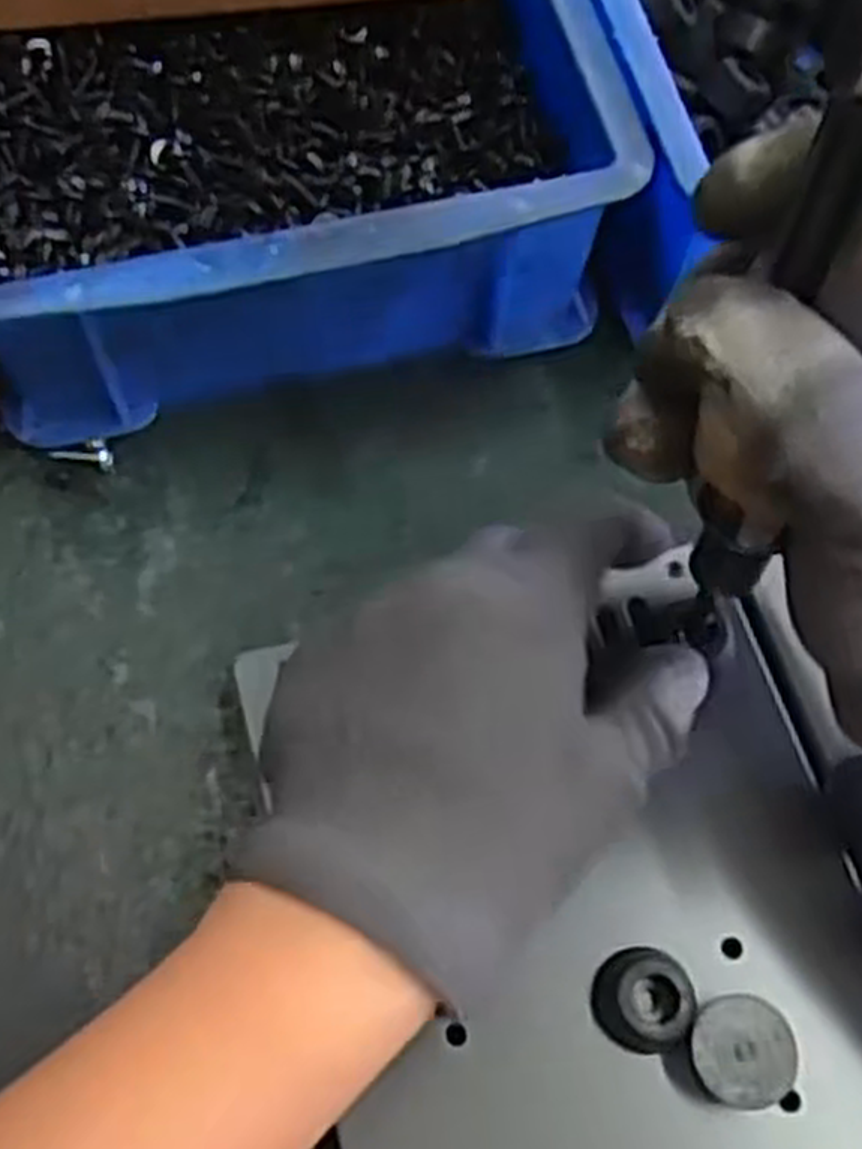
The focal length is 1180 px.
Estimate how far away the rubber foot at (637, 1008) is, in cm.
29.8
